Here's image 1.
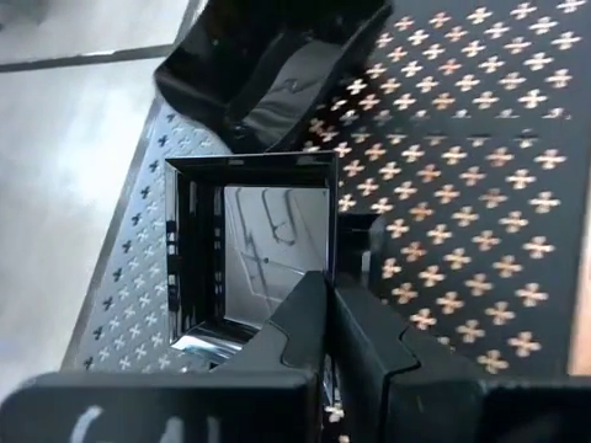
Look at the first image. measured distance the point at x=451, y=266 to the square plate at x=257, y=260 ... 7 centimetres
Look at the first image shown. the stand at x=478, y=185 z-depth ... 15 centimetres
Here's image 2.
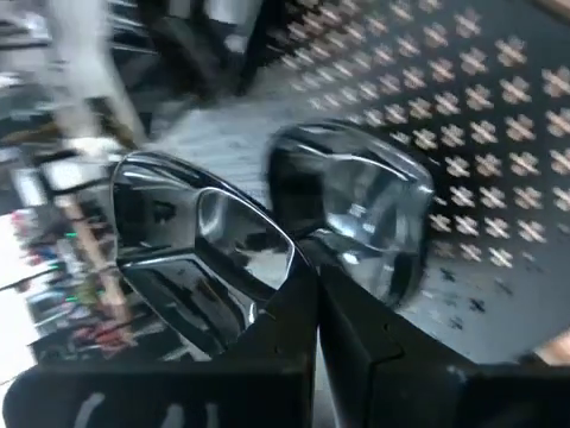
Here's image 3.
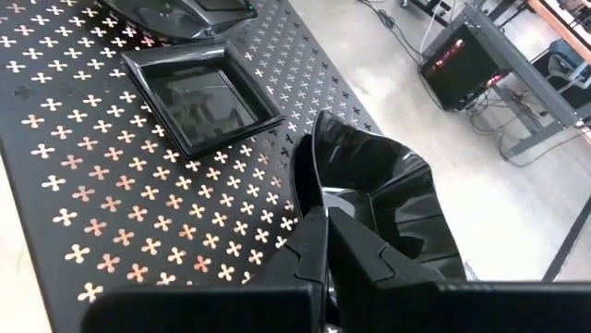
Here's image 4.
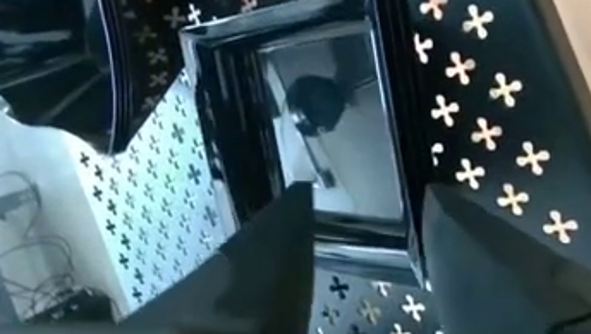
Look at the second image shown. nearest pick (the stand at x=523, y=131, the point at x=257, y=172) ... the stand at x=523, y=131
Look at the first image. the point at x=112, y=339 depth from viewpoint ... 21 centimetres
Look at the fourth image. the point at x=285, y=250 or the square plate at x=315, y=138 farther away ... the square plate at x=315, y=138
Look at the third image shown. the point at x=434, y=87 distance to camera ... 245 centimetres
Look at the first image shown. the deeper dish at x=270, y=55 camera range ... 21 centimetres
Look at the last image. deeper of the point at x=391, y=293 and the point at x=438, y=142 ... the point at x=391, y=293
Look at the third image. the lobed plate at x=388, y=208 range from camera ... 18 centimetres
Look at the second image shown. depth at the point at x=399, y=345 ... 6 centimetres
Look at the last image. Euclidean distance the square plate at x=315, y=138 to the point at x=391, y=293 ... 5 centimetres
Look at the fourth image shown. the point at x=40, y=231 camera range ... 272 centimetres
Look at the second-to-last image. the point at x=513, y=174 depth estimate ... 230 centimetres
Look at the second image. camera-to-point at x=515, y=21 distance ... 10 centimetres
